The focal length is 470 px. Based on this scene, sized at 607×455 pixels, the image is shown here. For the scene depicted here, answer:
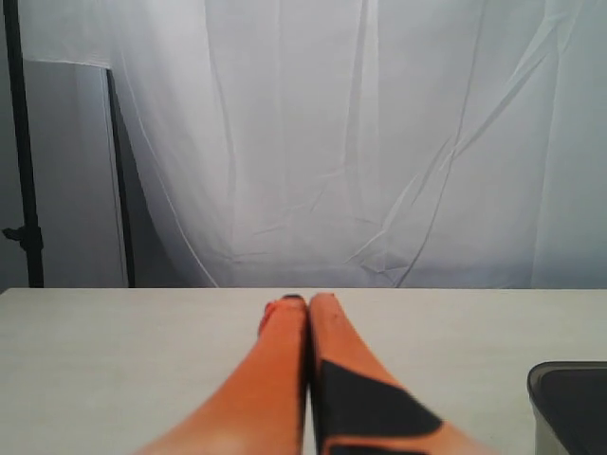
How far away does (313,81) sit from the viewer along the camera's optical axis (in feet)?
2.280

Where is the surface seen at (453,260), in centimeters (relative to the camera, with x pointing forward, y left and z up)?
(77.3, -25.0, -9.0)

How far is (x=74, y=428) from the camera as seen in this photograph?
0.428 meters

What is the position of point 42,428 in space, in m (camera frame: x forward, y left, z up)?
(0.428, 0.236, -0.203)

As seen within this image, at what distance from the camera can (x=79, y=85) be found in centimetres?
89.8

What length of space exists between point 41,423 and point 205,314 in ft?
0.786

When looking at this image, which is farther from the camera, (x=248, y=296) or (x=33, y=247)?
(x=33, y=247)

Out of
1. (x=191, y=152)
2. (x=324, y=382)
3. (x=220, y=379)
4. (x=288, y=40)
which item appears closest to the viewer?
(x=324, y=382)

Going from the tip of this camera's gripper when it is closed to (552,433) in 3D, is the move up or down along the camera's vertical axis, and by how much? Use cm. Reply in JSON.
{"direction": "down", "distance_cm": 13.1}

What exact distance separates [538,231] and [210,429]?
79.5 centimetres

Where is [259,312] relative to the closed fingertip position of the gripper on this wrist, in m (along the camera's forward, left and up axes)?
(0.530, 0.061, -0.116)

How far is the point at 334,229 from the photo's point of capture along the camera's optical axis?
761 mm

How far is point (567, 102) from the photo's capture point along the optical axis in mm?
703

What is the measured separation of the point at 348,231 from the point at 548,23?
420 millimetres

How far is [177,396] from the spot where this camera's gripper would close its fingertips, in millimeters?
409

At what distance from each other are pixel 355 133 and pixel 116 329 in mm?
435

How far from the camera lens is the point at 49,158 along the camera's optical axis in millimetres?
902

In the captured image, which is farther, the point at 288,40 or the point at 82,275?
the point at 82,275

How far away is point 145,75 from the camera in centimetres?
71.2

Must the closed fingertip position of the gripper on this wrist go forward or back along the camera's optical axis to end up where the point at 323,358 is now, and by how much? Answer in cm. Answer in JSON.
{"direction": "back", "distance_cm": 3.3}

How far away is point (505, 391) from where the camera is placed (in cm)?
48.3

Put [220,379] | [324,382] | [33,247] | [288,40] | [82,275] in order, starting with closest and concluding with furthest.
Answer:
[324,382], [220,379], [288,40], [33,247], [82,275]

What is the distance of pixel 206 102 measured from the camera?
70.1 centimetres

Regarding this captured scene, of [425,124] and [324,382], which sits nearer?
[324,382]

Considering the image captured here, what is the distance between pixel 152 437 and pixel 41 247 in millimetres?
511

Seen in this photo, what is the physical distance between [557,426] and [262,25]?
0.583m

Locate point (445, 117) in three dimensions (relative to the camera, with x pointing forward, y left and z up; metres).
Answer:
(0.712, -0.217, 0.135)
